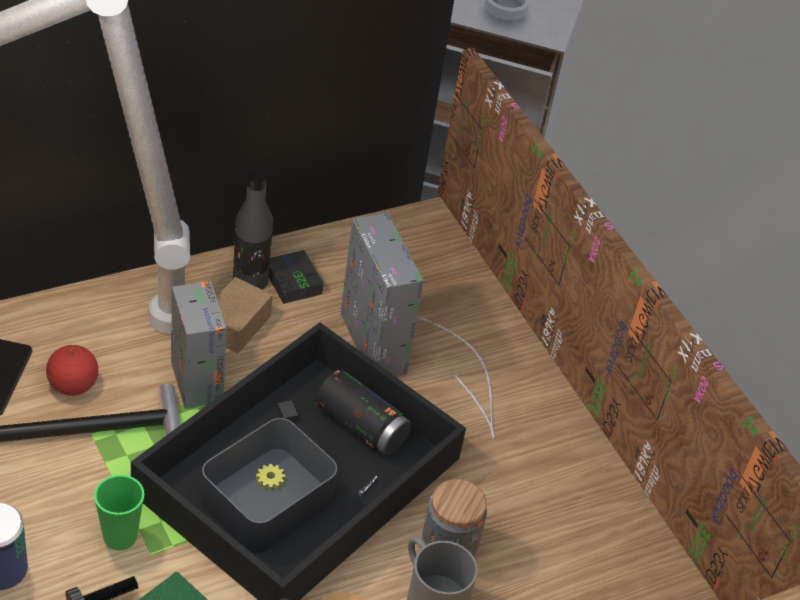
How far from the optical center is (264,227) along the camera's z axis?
2.46m

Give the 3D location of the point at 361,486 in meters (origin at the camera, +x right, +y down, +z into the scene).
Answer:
(-0.058, 0.279, 2.297)

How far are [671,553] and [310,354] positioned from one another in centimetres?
63.8

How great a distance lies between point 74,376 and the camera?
2.31 metres

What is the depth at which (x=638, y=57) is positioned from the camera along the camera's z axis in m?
4.52

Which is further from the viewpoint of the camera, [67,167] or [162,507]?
[67,167]

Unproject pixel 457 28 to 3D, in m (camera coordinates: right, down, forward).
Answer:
(0.128, -0.603, 3.408)

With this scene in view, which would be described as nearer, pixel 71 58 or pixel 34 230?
pixel 71 58

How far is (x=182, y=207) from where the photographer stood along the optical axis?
2649mm

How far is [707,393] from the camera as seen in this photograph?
83.92 inches

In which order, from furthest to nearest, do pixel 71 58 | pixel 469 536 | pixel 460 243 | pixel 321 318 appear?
1. pixel 460 243
2. pixel 321 318
3. pixel 71 58
4. pixel 469 536

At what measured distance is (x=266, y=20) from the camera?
8.008 feet

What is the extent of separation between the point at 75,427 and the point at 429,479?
1.754ft

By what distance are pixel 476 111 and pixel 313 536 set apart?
0.79 m

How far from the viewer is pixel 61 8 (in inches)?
79.71

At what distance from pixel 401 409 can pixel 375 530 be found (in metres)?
0.22

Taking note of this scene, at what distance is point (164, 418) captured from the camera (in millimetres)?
2321
